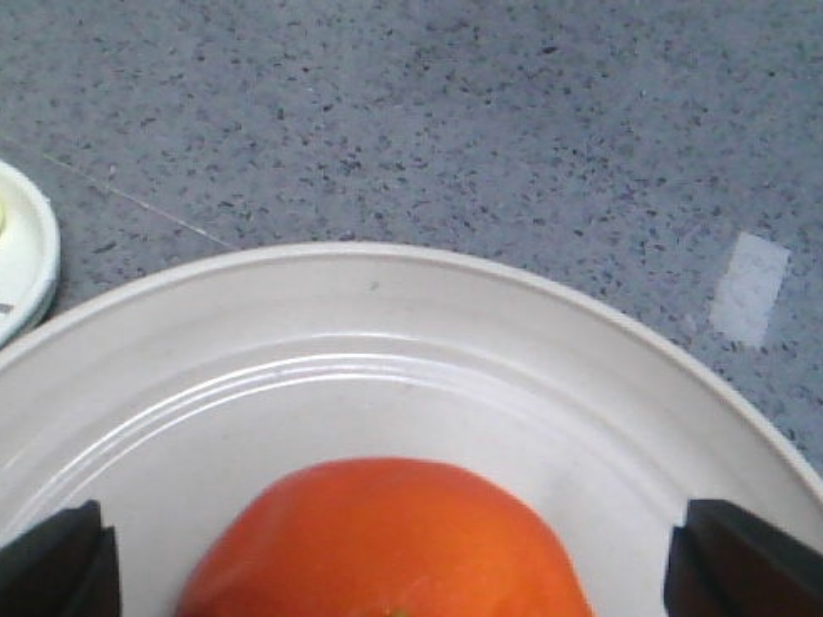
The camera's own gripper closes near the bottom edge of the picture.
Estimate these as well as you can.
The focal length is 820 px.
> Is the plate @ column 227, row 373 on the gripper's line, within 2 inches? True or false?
True
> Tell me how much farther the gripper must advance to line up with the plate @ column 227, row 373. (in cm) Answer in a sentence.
Moving straight along its axis, the tool tip reaches the level of the plate @ column 227, row 373 after 7.8 centimetres.
